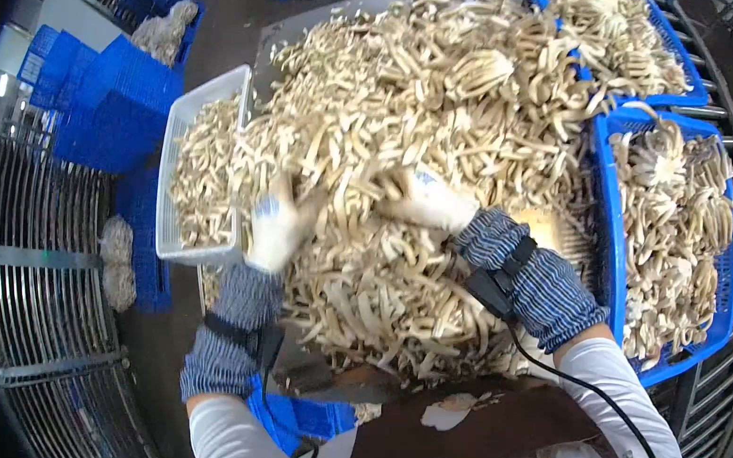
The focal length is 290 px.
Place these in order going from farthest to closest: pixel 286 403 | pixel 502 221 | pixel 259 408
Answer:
pixel 286 403 → pixel 259 408 → pixel 502 221

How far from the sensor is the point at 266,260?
37.7 cm

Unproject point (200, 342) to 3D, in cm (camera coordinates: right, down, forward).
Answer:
(-23.3, 15.5, 32.7)

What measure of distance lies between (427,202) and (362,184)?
0.490ft

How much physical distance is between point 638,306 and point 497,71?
532 mm

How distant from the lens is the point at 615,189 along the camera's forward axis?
14.48 inches

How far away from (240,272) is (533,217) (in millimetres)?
573

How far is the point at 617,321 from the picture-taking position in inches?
13.36

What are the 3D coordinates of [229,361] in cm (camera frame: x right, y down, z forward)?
(-18.8, 17.5, 32.6)

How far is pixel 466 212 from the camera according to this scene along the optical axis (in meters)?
0.372

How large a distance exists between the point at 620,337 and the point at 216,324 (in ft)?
2.143

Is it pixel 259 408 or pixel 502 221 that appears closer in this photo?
pixel 502 221

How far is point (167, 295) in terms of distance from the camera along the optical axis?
1.831m

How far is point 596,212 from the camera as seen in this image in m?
0.499

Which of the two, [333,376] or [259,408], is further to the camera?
[259,408]

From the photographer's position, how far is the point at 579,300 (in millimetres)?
277

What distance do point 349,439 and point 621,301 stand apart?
48.3 cm

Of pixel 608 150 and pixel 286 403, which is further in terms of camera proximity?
pixel 286 403

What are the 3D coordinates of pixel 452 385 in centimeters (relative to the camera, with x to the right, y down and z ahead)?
(18.3, 35.6, 56.3)

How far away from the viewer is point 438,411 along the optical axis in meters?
0.335

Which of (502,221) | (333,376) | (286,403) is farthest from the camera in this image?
(286,403)

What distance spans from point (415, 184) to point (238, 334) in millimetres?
322

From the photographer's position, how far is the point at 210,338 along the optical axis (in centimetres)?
33.0
